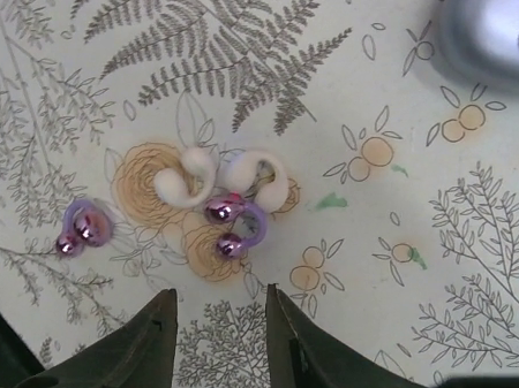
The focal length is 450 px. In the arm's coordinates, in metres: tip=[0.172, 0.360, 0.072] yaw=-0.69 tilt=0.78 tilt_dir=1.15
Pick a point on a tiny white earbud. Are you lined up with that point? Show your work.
Tiny white earbud: at (241, 173)
Where the gripper would land if lowered straight down: (254, 268)
Gap right in the image ≈ -0.005 m
Gap up in the image ≈ 0.042 m
Image right, in the arm's axes = (cos(yaw), sin(yaw)) = (cos(-0.69), sin(-0.69)) = (0.771, -0.637)
Image up, in the arm's axes = (-sin(yaw), cos(yaw)) = (0.637, 0.771)
Move = gap right × image right + gap up × image up = -0.005 × (0.771, -0.637) + 0.042 × (0.637, 0.771) = (0.023, 0.036) m
New position = tip + move = (0.172, 0.360) + (0.023, 0.036) = (0.195, 0.396) m
Distance to move = √(0.023² + 0.036²) = 0.043 m
Lined up (within 0.02 m)? 0.043 ≥ 0.02, so no
